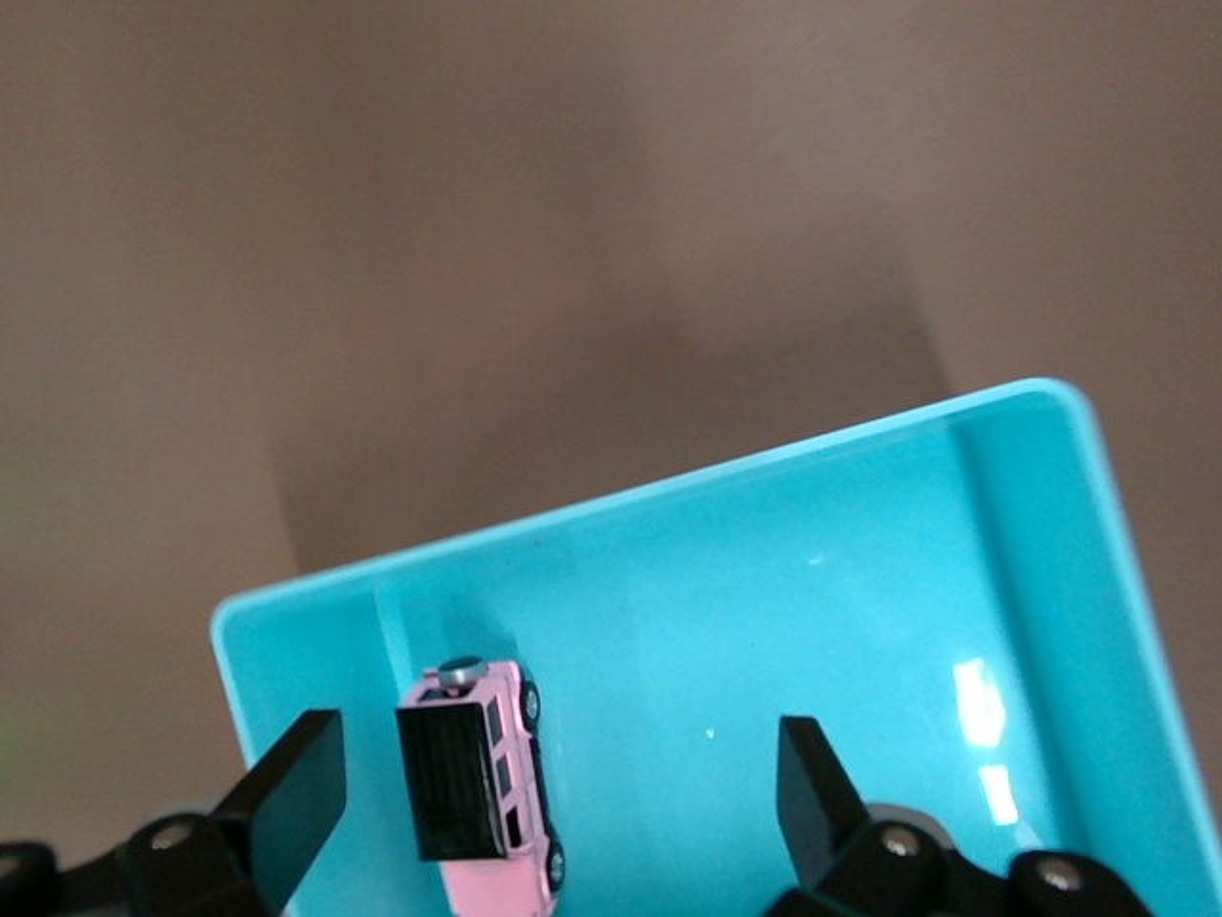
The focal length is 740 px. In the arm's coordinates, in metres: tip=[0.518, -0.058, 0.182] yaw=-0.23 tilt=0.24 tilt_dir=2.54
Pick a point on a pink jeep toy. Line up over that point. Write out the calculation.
Pink jeep toy: pixel (468, 717)
Where the gripper would land: (677, 575)
Error right in the image ≈ -0.084 m
Error up in the image ≈ -0.055 m
Image right, in the arm's axes = (cos(yaw), sin(yaw)) = (cos(-0.23), sin(-0.23)) = (0.974, -0.228)
Image up, in the arm's axes = (-sin(yaw), cos(yaw)) = (0.228, 0.974)
Move = error right × image right + error up × image up = -0.084 × (0.974, -0.228) + (-0.055) × (0.228, 0.974) = (-0.094, -0.034) m
Goal = tip + move = (0.518, -0.058) + (-0.094, -0.034) = (0.424, -0.092) m
Distance to move = √((-0.094)² + (-0.034)²) = 0.100 m
Lined up already (within 0.02 m)? 0.100 ≥ 0.02, so no
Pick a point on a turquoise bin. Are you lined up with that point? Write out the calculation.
Turquoise bin: pixel (919, 581)
Where the gripper would land: (677, 575)
Error right in the image ≈ 0.108 m
Error up in the image ≈ 0.001 m
Image right, in the arm's axes = (cos(yaw), sin(yaw)) = (cos(-0.23), sin(-0.23)) = (0.974, -0.228)
Image up, in the arm's axes = (-sin(yaw), cos(yaw)) = (0.228, 0.974)
Move = error right × image right + error up × image up = 0.108 × (0.974, -0.228) + 0.001 × (0.228, 0.974) = (0.105, -0.024) m
Goal = tip + move = (0.518, -0.058) + (0.105, -0.024) = (0.623, -0.082) m
Distance to move = √(0.105² + (-0.024)²) = 0.108 m
Lined up (within 0.02 m)? 0.108 ≥ 0.02, so no
